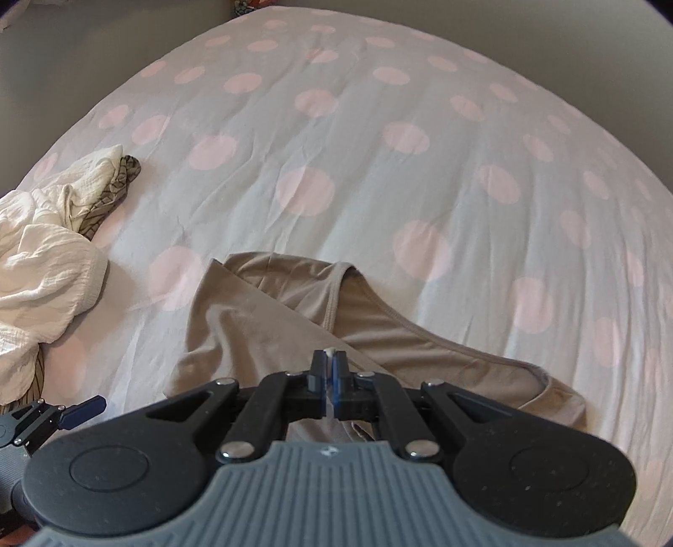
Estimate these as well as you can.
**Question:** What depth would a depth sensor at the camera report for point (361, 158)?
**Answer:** 384 millimetres

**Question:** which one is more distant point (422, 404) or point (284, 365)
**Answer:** point (284, 365)

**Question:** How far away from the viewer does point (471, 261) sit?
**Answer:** 334 millimetres

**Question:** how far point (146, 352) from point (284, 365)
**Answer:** 147 millimetres

